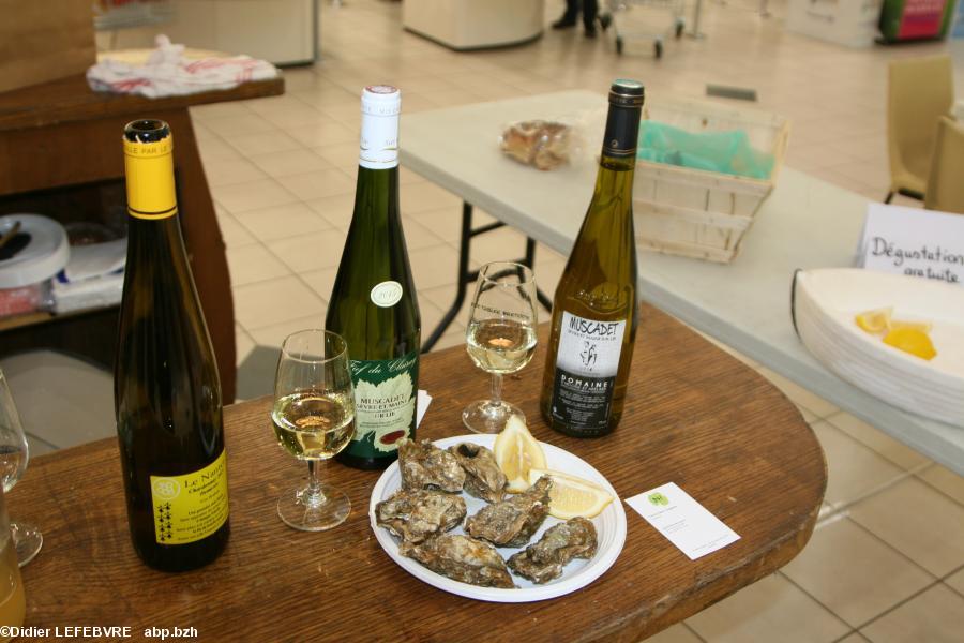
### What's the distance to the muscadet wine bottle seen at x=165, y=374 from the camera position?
approx. 108.1 cm

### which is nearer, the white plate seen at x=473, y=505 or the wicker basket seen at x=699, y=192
the white plate

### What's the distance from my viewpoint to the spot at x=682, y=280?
approx. 173.8 cm

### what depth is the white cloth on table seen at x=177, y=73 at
approx. 196.3 cm

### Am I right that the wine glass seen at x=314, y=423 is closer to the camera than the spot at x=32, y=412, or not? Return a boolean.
true

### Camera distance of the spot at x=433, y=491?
approx. 114.4 cm

